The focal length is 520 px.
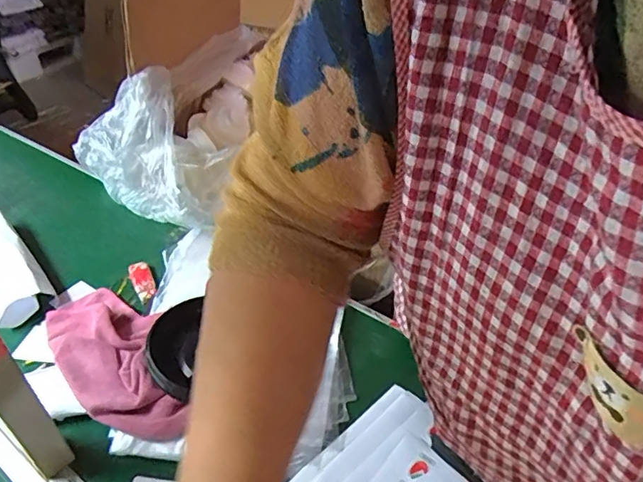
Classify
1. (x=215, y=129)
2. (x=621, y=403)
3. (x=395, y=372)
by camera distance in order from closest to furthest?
(x=621, y=403) → (x=395, y=372) → (x=215, y=129)

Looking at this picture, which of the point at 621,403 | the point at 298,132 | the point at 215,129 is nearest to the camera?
the point at 621,403

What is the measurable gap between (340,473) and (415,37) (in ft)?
1.240

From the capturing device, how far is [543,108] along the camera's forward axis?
22.0cm

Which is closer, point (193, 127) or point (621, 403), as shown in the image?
point (621, 403)

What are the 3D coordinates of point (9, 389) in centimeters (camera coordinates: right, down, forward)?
(-24.6, 11.7, 39.6)

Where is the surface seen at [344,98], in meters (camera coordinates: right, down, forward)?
(0.012, -0.076, 0.281)

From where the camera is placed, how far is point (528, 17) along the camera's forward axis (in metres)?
0.212

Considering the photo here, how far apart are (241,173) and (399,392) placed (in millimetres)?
304

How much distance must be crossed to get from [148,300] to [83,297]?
0.085 meters

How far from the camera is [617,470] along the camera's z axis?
0.781 feet

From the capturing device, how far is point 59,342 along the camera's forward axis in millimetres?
572

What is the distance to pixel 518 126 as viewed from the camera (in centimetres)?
22.8

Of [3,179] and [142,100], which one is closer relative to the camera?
[142,100]

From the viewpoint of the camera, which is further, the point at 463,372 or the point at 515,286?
the point at 463,372

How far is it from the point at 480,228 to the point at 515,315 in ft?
0.149

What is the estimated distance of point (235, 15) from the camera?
3.264ft

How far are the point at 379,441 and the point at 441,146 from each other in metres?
0.332

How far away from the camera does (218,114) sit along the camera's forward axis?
897 millimetres

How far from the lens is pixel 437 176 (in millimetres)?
265

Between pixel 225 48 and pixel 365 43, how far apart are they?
79.2 cm

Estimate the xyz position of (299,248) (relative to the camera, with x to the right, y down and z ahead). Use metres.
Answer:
(-0.014, 0.005, 0.334)

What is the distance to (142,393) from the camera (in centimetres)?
50.5
